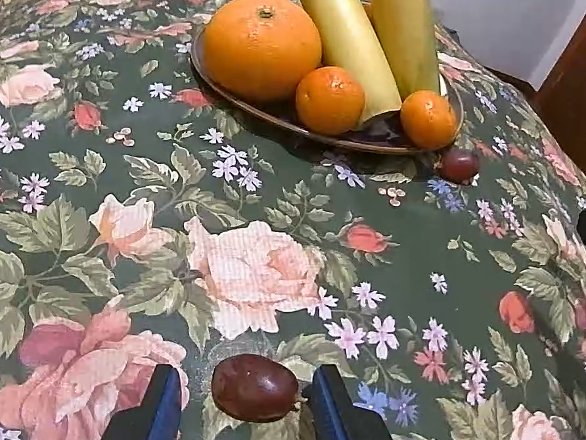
(1) 5.4 centimeters wide hole, the dark red oval fruit pass or not
Reply YES or NO.
Solution: YES
(2) Depth reading at the floral tablecloth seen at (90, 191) (centimetres)? A rough figure will do.
Solution: 17 centimeters
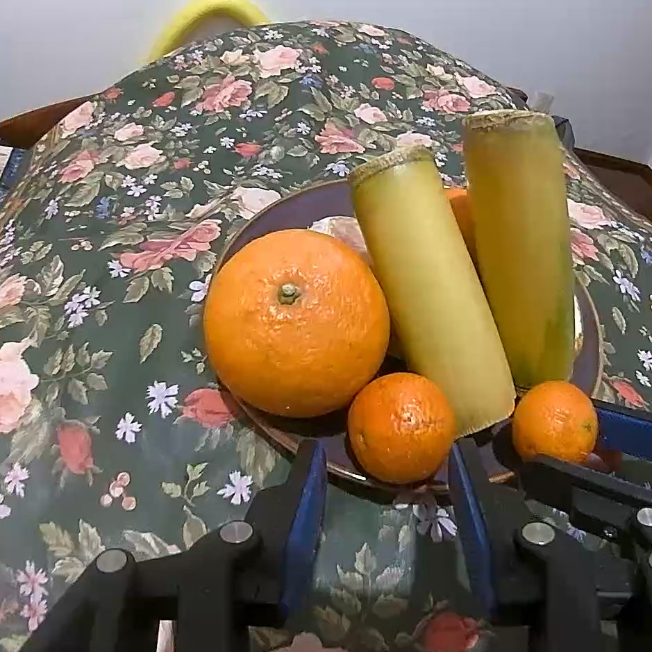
(3) 3 centimeters wide hole, the large dimpled orange pass or not
Reply YES or NO.
Solution: NO
(4) Depth reading at the small pebbly mandarin (centimetres)? A rough figure will do.
Solution: 13 centimeters
